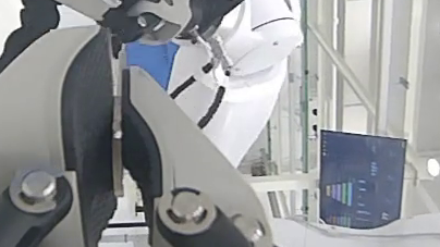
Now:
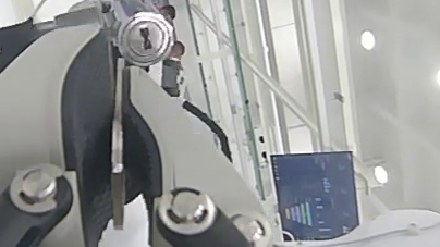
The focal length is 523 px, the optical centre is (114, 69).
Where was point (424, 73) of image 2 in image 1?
out of view
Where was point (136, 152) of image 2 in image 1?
on the gripper
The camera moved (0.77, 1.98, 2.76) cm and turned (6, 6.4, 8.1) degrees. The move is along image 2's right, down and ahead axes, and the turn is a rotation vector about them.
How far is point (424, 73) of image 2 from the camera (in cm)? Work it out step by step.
Same point in image 1: out of view, so can't triangulate
Estimated depth: about 500.8 cm
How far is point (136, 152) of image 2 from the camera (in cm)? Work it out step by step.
Same point in image 1: it moves with the camera, so can't triangulate
Estimated depth: about 11.4 cm
